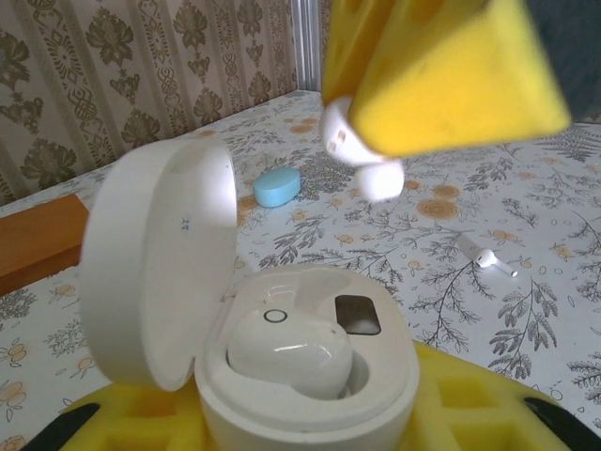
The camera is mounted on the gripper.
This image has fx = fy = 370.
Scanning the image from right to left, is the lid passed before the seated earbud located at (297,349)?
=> No.
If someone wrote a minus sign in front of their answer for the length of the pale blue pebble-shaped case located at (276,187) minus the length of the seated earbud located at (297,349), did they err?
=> Yes.
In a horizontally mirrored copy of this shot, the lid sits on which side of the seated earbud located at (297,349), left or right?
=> Right.
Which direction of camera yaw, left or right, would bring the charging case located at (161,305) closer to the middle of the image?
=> Left.
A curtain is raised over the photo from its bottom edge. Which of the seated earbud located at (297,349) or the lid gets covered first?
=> The seated earbud.
